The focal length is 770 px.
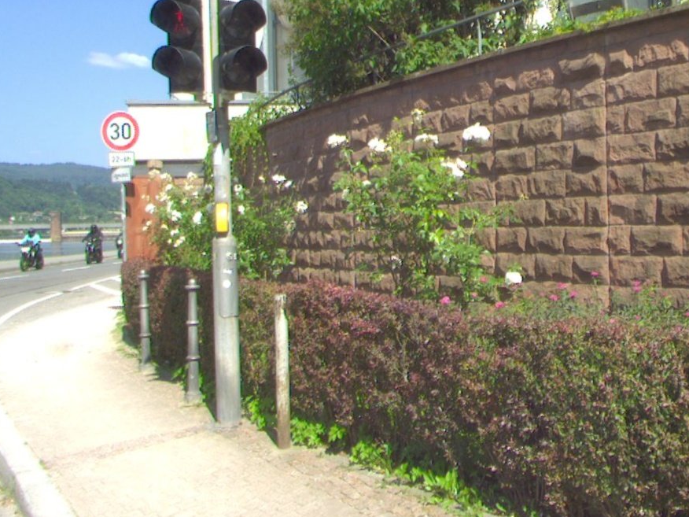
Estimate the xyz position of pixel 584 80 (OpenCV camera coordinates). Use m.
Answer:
(1.55, -1.10, 4.80)

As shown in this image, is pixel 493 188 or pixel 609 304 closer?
pixel 609 304

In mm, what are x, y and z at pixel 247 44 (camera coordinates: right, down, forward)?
(-608, -1316, 5024)

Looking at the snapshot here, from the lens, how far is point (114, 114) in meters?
12.4

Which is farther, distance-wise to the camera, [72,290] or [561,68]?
[72,290]

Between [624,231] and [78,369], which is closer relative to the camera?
[624,231]

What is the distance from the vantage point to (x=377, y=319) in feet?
14.1

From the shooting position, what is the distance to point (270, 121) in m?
10.1

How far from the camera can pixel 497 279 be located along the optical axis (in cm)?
547

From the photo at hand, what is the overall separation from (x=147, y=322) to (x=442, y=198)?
11.6 ft

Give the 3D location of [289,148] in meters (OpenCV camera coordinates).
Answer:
(-0.58, -1.17, 8.61)

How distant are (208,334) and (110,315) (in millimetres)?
7280

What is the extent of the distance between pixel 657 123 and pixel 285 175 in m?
5.02

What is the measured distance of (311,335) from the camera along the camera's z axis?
4746mm

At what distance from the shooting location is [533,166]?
17.0 feet

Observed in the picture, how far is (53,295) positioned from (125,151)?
269 inches

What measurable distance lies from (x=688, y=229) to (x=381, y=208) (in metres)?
2.05

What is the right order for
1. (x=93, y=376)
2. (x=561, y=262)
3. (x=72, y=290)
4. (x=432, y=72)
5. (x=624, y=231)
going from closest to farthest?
(x=624, y=231) < (x=561, y=262) < (x=432, y=72) < (x=93, y=376) < (x=72, y=290)

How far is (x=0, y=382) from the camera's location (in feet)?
24.3

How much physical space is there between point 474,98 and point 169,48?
2173 millimetres

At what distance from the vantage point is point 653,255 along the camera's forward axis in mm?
4419

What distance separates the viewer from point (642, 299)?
4.51 meters

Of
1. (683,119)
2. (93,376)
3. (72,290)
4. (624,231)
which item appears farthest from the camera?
(72,290)
